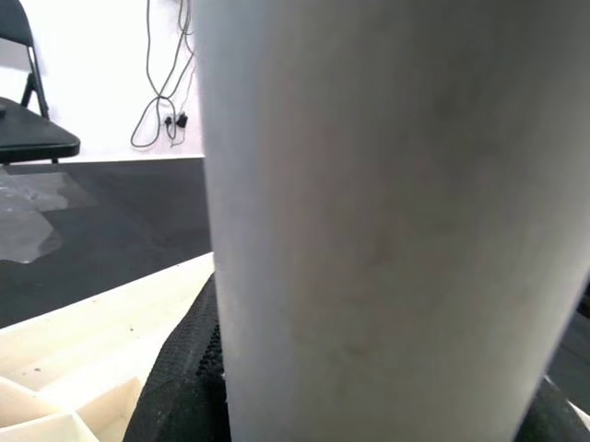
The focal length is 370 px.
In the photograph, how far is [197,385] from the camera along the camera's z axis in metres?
0.064

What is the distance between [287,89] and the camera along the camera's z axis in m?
0.043

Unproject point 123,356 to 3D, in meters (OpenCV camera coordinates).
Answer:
(-0.095, 0.081, 0.211)

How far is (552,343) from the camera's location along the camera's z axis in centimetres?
5.9

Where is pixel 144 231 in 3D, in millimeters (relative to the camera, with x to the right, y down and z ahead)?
(-135, 17, 344)

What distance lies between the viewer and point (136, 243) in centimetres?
32.6

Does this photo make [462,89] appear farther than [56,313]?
No

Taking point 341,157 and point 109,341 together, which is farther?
point 109,341

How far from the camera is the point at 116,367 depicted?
203mm

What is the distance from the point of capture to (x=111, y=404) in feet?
0.552

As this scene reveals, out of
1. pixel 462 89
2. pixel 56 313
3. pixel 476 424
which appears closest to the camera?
pixel 462 89

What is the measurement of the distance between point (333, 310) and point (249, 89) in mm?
31

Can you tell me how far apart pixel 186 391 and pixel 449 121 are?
0.057 meters

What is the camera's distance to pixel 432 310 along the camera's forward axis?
0.049 m

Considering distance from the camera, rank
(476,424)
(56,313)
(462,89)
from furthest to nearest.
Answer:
(56,313)
(476,424)
(462,89)

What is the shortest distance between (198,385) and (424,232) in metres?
0.046

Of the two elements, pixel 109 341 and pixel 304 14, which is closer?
pixel 304 14

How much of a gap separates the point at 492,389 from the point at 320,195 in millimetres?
42

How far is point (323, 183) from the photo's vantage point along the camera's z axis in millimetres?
45

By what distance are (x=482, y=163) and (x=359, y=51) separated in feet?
0.061

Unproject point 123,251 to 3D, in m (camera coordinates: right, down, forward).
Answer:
(-0.138, 0.032, 0.309)

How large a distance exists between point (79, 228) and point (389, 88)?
33.2cm

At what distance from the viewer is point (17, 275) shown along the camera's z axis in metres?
0.245
